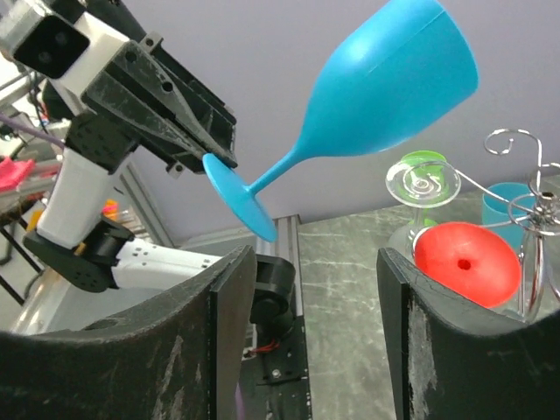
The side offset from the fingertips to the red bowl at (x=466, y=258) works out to 106 mm to the right.
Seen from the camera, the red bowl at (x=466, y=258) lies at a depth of 281 mm.
